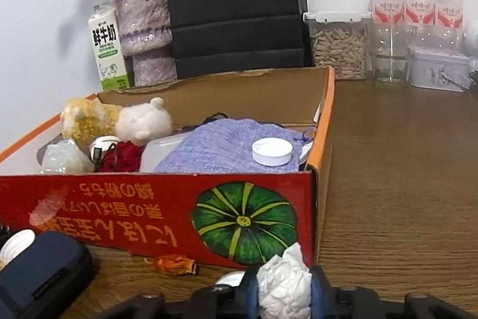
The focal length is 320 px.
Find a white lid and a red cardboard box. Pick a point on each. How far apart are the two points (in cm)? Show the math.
White lid: at (271, 152), depth ≈ 23.7 cm
Red cardboard box: at (145, 204), depth ≈ 17.7 cm
Offset across the image ≈ 8.1 cm
Depth offset = 23.7 - 17.7 = 6.0 cm
Total distance = sqrt(offset across the image^2 + depth offset^2) = sqrt(8.1^2 + 6.0^2) = 10.1 cm
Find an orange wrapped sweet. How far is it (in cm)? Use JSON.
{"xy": [173, 264], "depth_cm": 18.9}
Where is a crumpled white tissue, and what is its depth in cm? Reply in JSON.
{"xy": [286, 295], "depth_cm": 11.8}
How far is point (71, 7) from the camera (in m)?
0.632
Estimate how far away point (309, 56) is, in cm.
54.9
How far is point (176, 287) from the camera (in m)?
0.189
